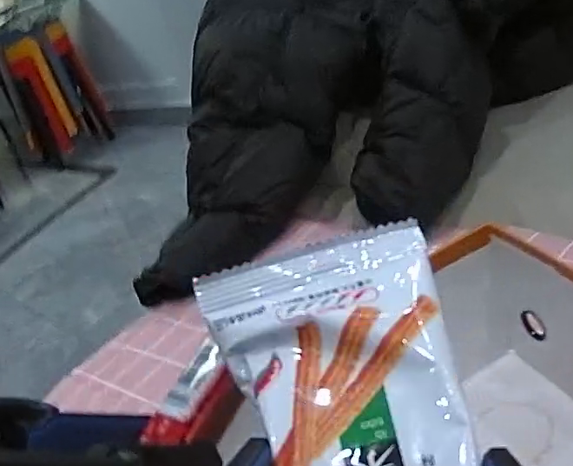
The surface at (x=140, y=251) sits 69.1 inches from the camera.
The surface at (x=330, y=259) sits 6.2 inches from the camera.
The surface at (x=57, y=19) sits 97.0 inches from the camera.
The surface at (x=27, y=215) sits 93.7 inches from the camera.
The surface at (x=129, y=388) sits 22.1 inches from the camera.
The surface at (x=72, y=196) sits 91.6 inches from the camera.
